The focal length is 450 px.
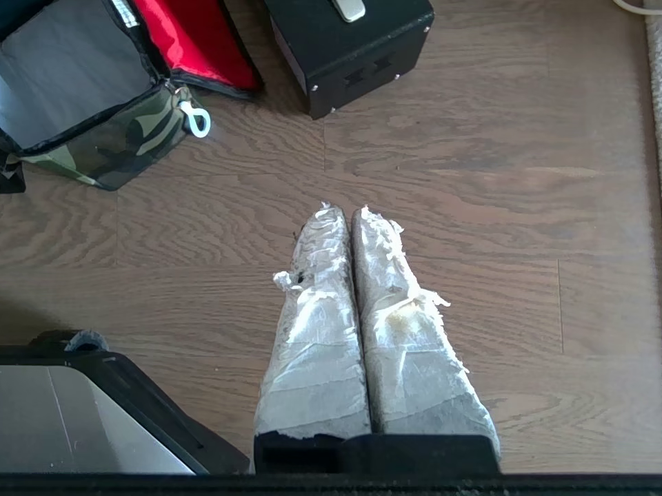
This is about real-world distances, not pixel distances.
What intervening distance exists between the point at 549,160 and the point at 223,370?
1.775ft

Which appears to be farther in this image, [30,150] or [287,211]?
[287,211]

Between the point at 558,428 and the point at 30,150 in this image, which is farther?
the point at 558,428

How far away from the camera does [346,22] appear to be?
20.17 inches

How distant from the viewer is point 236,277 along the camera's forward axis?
623 millimetres

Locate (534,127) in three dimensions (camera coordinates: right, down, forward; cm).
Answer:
(28.3, -17.0, 64.2)

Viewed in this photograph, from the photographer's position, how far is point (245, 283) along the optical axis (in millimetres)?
622

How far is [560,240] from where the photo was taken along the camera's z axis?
2.054 ft

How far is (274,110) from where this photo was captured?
647 millimetres

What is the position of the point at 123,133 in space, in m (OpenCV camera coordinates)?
(-0.248, -0.136, 0.516)

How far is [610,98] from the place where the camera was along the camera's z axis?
0.645 m

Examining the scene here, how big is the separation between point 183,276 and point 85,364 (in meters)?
0.243

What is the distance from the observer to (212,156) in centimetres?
64.0

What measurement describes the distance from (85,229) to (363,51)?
0.456 metres

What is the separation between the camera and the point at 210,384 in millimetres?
613

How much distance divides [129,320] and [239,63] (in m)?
0.398

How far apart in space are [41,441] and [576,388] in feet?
2.068

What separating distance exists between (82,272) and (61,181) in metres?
0.140

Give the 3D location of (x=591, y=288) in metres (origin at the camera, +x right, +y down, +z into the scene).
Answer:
(0.350, 0.055, 0.621)

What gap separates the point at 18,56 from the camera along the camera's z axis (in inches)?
25.39

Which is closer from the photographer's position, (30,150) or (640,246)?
(30,150)
